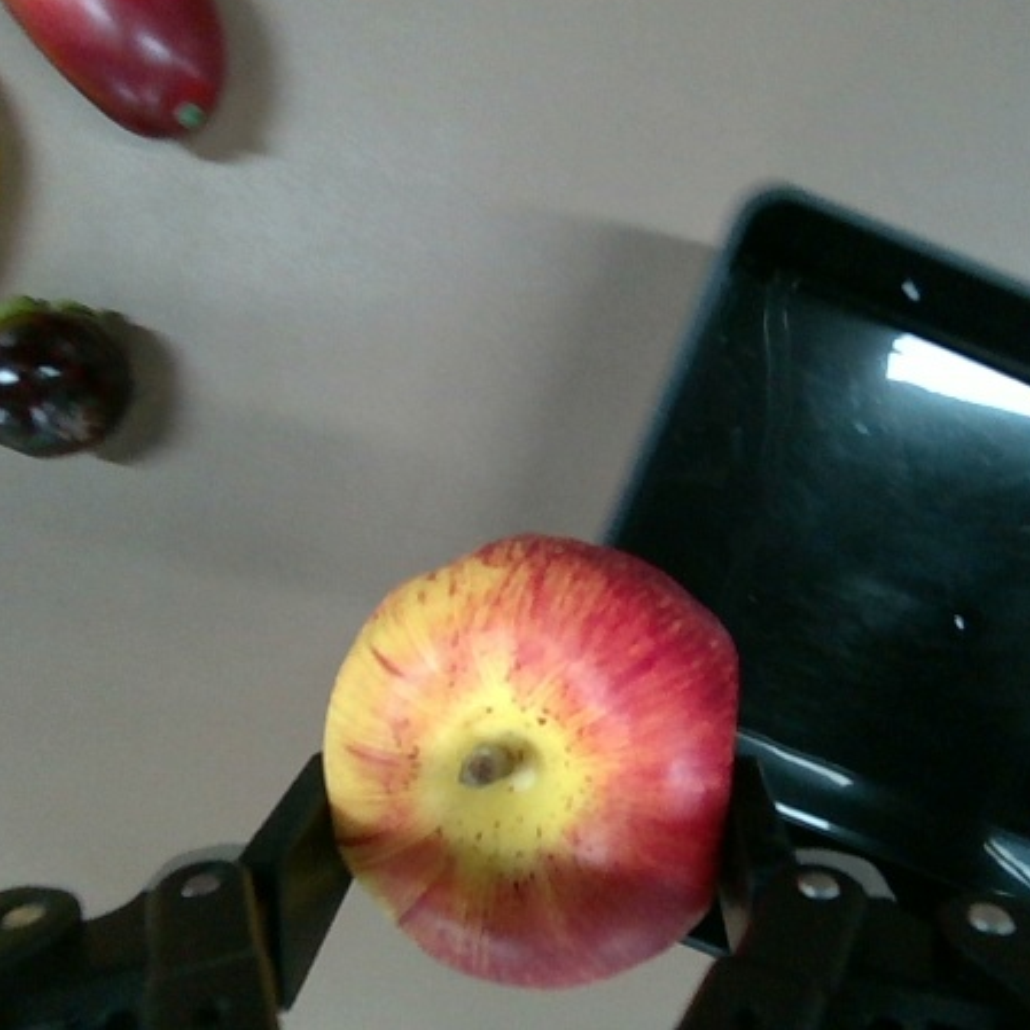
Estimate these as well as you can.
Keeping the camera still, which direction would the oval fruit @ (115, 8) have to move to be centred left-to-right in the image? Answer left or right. right
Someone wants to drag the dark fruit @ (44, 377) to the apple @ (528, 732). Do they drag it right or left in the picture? right
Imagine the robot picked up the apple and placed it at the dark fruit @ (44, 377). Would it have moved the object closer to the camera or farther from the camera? farther
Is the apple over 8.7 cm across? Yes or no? no
